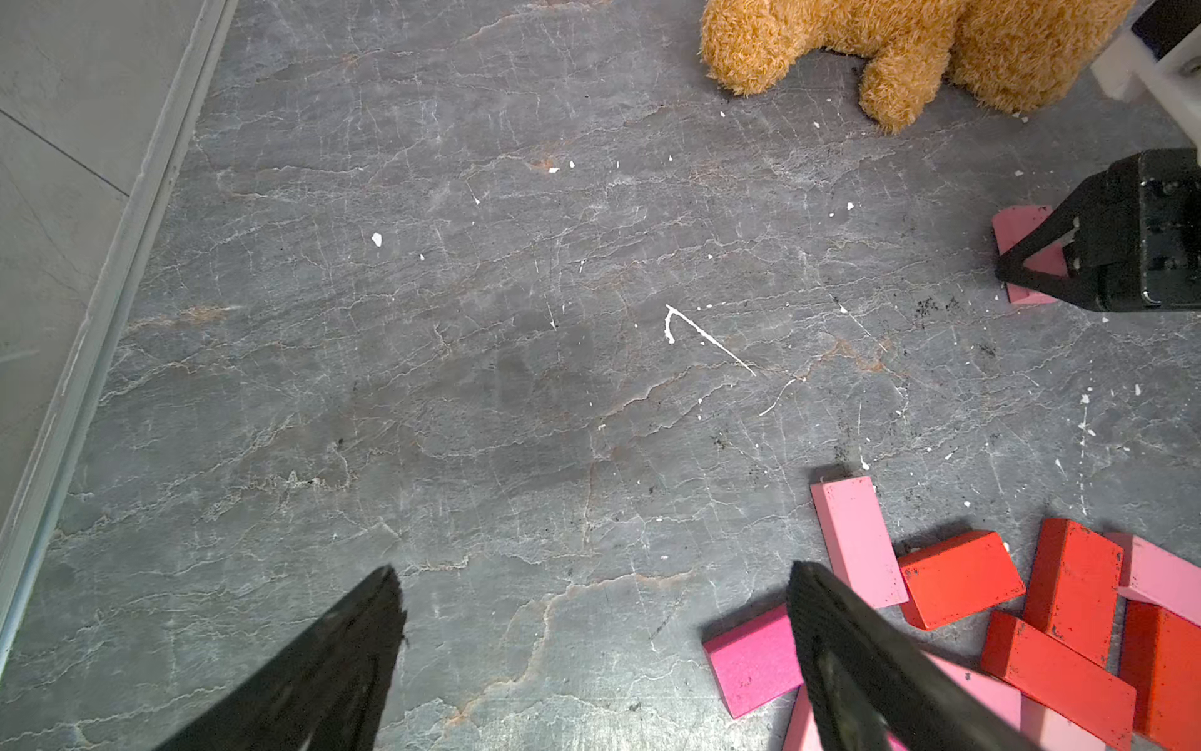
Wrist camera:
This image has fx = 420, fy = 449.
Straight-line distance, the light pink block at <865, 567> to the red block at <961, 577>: 0.050 meters.
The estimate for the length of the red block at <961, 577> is 0.059 meters.
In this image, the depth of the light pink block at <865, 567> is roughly 0.215 meters.
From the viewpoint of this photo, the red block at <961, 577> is 0.216 meters away.
